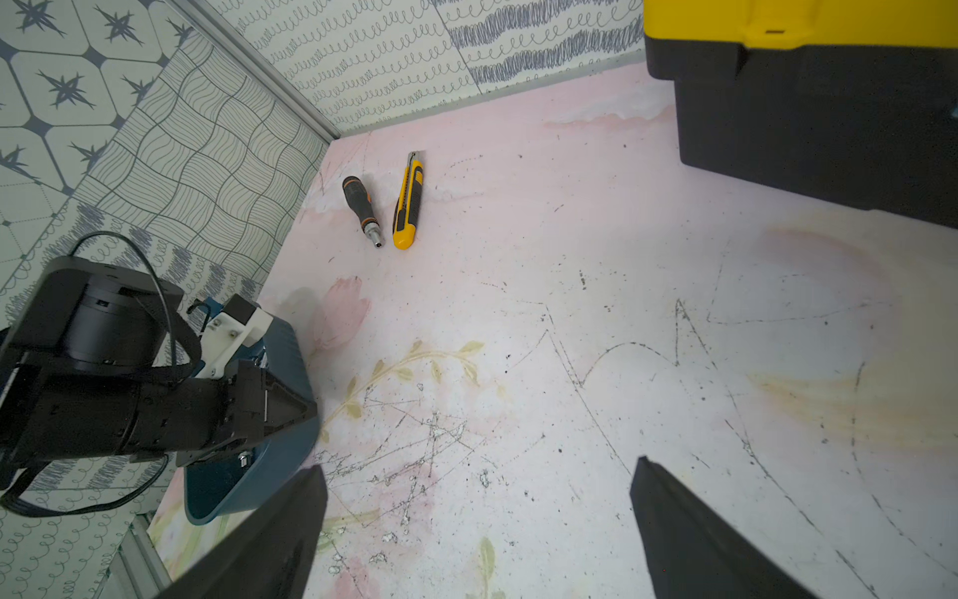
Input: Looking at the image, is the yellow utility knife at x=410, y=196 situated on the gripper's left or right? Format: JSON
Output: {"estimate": "left"}
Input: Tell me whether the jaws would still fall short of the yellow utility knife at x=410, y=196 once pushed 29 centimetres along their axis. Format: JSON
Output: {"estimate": true}
